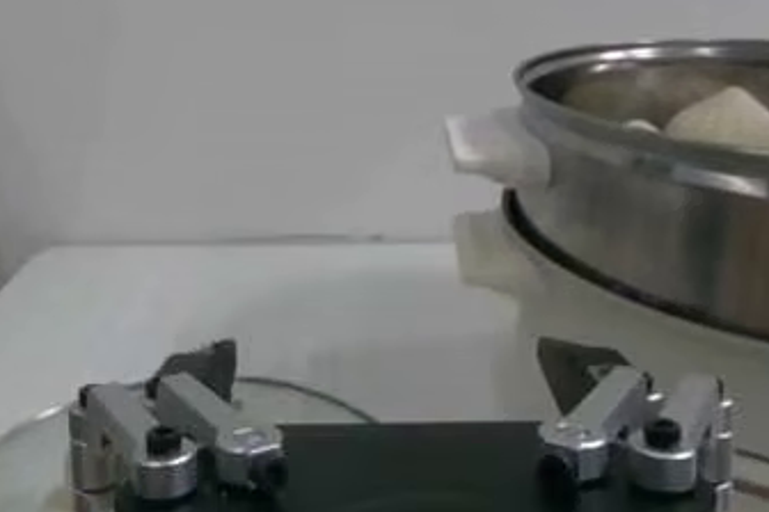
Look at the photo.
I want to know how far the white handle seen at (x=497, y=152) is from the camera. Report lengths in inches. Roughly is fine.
14 inches
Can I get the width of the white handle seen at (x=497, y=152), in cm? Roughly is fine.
4 centimetres
